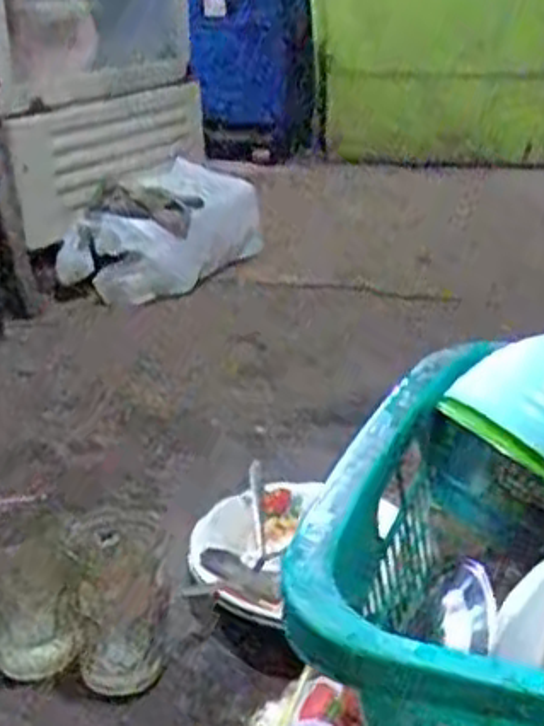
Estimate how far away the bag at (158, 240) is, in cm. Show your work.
Edges: (55, 276), (259, 199)
Real span ~ 35.8 cm
Span in the image = sqrt((259 - 55)**2 + (276 - 199)**2) = 218 px
Focal length ~ 980 px
Distance = focal length * real span / span in the image = 980 * 35.8 / 218 = 160.9 cm
